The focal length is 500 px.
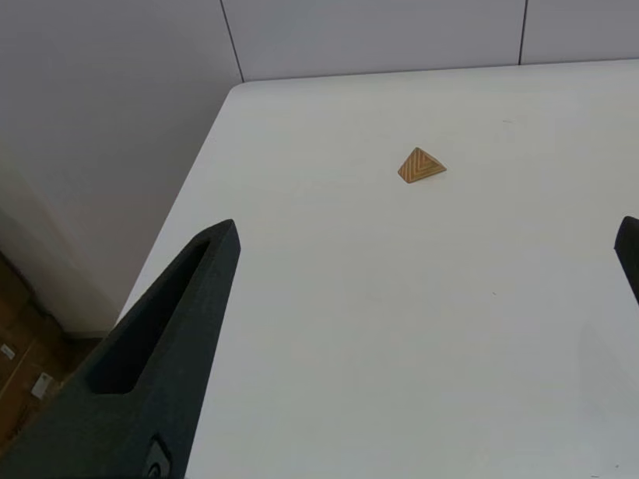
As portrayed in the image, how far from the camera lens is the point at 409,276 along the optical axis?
42.3cm

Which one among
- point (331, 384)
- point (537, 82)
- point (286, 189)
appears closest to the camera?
point (331, 384)

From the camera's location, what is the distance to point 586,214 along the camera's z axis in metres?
0.443

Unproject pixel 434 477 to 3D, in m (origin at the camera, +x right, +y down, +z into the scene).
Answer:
(0.071, 0.147, 0.297)

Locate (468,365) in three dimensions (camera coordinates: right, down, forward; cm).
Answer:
(10.8, 9.2, 35.0)

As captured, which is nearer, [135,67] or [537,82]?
[537,82]

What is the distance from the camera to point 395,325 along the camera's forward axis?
1.271 ft

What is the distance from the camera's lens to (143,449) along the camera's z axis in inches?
2.89

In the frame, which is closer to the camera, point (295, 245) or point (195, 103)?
point (295, 245)

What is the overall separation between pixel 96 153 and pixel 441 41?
1.915 feet

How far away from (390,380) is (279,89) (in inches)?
19.28

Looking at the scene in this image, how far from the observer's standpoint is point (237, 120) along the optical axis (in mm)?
665

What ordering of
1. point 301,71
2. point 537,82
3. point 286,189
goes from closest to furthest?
point 286,189 < point 537,82 < point 301,71

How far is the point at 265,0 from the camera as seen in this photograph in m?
0.677

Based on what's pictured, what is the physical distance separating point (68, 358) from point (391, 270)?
46.86 inches

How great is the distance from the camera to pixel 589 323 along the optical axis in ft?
1.169

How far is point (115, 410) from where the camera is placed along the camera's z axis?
7.5 centimetres

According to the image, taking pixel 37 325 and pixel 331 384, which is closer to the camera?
pixel 331 384

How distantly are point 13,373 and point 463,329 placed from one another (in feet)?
3.752

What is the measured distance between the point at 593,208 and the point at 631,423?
0.725 ft

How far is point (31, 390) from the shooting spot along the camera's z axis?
124.2cm

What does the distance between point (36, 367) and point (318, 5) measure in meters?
1.062

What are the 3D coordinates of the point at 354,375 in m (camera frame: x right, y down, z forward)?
(0.026, 0.099, 0.362)
